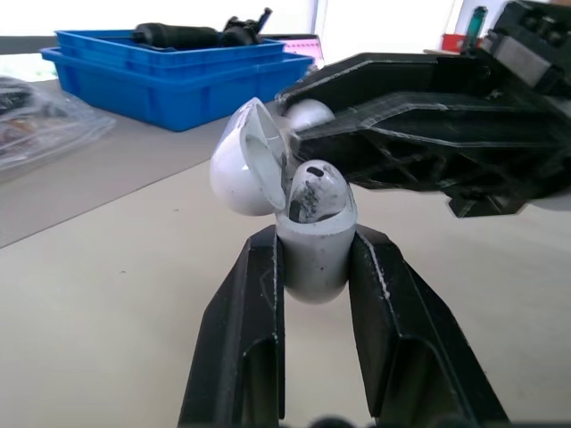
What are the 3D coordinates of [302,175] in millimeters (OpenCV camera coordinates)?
(3, -9, 81)

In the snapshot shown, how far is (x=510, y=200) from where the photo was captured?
11.2 centimetres

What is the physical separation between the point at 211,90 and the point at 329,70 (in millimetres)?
345

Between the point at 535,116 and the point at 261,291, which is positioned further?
the point at 535,116

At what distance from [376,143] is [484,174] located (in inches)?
1.43

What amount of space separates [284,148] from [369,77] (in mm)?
35

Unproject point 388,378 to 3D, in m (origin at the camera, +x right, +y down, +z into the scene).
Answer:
(0.018, 0.030, 0.063)

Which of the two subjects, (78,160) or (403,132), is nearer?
(403,132)

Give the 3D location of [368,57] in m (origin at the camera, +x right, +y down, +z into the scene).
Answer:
(0.024, -0.047, 0.105)

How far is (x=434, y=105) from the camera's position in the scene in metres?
0.09

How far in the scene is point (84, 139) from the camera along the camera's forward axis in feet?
1.08

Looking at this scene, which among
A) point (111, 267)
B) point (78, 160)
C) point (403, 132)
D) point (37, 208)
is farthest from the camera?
point (78, 160)

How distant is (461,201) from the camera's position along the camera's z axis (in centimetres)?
12.2

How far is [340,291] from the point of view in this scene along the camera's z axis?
0.298 feet

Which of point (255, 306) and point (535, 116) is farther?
point (535, 116)

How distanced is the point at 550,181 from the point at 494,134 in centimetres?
2.7

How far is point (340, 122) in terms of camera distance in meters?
0.09

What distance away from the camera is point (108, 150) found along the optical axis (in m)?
0.34

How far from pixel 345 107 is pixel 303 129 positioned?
0.03m

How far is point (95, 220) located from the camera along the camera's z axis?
0.24 metres

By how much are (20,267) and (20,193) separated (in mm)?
95

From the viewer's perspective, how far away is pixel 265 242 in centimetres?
7.6

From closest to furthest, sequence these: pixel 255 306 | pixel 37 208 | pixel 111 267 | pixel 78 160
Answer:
pixel 255 306 < pixel 111 267 < pixel 37 208 < pixel 78 160
